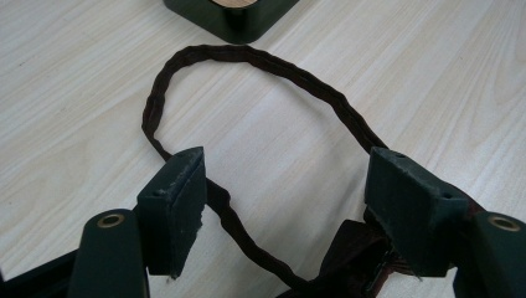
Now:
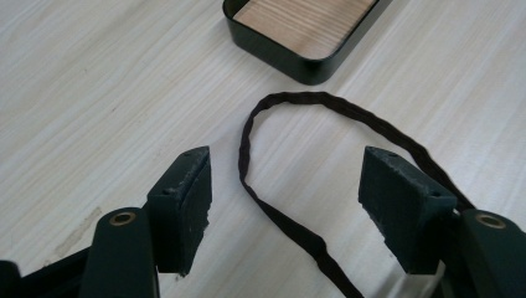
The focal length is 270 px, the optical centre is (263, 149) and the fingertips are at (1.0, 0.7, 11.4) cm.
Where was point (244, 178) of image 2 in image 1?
[153, 132]
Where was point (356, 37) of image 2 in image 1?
out of view
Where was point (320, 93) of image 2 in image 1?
[243, 47]
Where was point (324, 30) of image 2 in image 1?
out of view
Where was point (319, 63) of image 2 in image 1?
[244, 18]
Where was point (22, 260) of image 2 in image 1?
out of view
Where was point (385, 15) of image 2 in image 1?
out of view
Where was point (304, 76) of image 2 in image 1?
[231, 34]
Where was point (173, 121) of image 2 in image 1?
[85, 76]
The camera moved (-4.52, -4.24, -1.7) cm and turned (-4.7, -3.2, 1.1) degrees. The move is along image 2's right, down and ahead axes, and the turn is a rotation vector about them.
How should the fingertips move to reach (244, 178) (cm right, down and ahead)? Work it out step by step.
Match in image 1: (153, 132)
Lens distortion: small
With the camera's turn undone = (153, 132) rotated by (4.7, 3.2, -1.1) degrees = (169, 112)
Shift in x = 169 − 244 = -75 px
Pixels from centre = 169 − 263 = -94 px
Depth = (focal length × move right − pixels from centre × move ahead) / shift = (270 × (-4.52) − (-94) × (-1.7)) / (-75) = (-1220.4 − 159.8) / (-75) = -1380.2 / (-75) = 18.4 cm
Right of the camera = (x − centre x) × depth / focal length = (244 − 263) × 18.4 / 270 = -1.3 cm
Down from the camera = (y − centre y) × depth / focal length = (178 − 149) × 18.4 / 270 = 2.0 cm
Offset = (right, down, depth) − fingertips = (-1.3, 2.0, 18.4) − (1.0, 0.7, 11.4) = (-2.3, 1.3, 7.0) cm
Between the fingers? no
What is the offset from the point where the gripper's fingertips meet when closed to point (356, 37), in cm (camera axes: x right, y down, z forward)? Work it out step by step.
Match in image 1: out of view, so can't triangulate
Estimated depth ≈ 20.1 cm
Right of the camera = (x − centre x) × depth / focal length = (356 − 263) × 20.1 / 270 = 6.9 cm
Down from the camera = (y − centre y) × depth / focal length = (37 − 149) × 20.1 / 270 = -8.3 cm
Offset = (right, down, depth) − fingertips = (6.9, -8.3, 20.1) − (1.0, 0.7, 11.4) = (5.9, -9.0, 8.7) cm
Between the fingers? no
